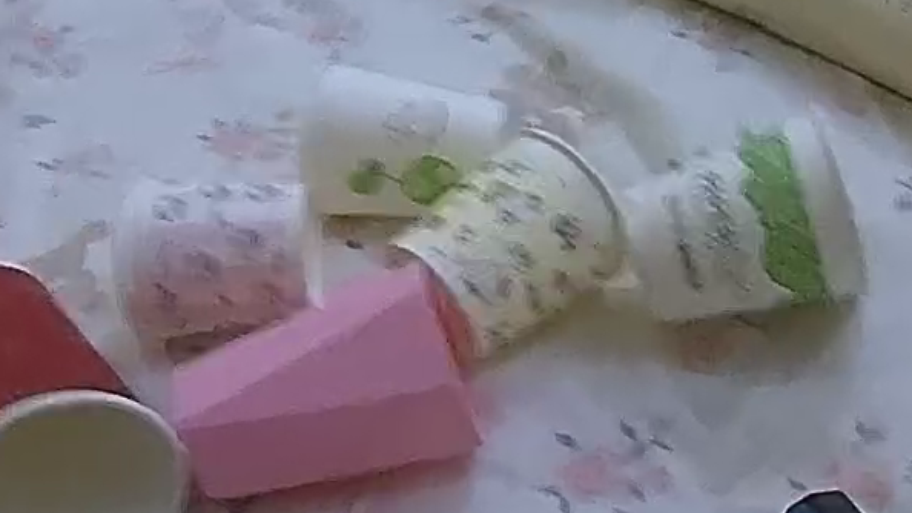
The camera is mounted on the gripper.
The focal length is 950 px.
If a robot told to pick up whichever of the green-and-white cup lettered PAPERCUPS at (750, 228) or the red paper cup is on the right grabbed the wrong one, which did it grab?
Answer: The red paper cup.
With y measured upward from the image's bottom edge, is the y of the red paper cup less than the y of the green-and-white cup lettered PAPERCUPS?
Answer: Yes.
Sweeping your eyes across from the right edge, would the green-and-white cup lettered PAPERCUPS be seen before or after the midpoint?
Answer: Before.
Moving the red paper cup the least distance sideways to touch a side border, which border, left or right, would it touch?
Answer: Left.
